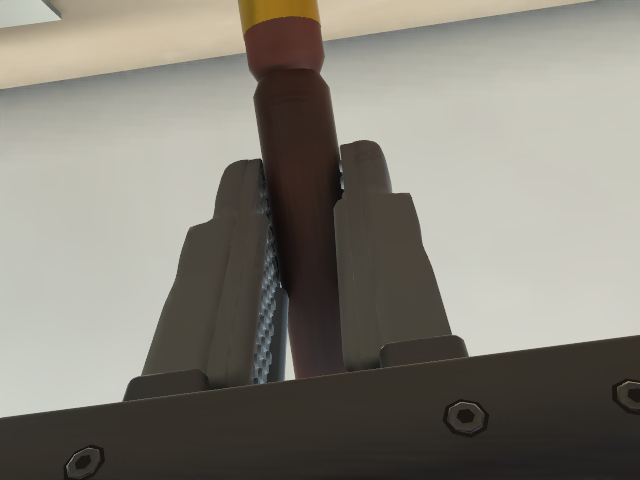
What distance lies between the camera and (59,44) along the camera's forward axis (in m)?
0.278

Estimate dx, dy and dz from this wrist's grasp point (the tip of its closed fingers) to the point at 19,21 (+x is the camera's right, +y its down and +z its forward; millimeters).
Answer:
(-127, -82, 89)

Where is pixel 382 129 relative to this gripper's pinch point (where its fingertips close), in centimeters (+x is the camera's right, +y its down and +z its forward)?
(4.1, -5.5, 18.8)

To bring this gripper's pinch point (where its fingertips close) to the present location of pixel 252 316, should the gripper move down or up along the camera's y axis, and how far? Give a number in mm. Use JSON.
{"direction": "down", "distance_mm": 25}

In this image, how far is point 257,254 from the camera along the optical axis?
112mm

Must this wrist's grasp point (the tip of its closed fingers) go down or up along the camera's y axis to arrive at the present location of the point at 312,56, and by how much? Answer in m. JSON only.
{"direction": "up", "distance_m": 0.033}

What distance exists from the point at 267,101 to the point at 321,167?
0.82 inches

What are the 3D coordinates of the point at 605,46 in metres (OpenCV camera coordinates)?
(0.174, -0.118, 0.341)

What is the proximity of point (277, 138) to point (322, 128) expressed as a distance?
0.44 inches

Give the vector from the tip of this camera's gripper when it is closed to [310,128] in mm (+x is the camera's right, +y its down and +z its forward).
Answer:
(0, -15, -18)

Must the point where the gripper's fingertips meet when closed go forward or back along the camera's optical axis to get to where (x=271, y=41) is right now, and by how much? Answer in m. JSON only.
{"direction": "back", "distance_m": 0.018}

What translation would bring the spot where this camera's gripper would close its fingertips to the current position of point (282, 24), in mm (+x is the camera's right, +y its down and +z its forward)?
(-6, -40, -19)

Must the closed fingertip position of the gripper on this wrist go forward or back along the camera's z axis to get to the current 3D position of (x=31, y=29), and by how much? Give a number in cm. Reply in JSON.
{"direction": "forward", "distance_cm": 10.4}

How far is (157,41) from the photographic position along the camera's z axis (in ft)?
0.958

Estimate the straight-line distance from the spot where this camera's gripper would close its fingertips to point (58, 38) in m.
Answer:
0.192

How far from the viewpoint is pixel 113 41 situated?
284mm

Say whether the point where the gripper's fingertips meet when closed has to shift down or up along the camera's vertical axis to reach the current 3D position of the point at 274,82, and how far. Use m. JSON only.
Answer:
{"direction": "up", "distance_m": 0.026}

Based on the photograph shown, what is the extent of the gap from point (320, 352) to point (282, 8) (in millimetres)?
83

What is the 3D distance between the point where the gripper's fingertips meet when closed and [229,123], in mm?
205

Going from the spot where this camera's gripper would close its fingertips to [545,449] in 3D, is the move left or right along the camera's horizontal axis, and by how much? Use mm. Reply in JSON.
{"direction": "right", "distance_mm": 25}
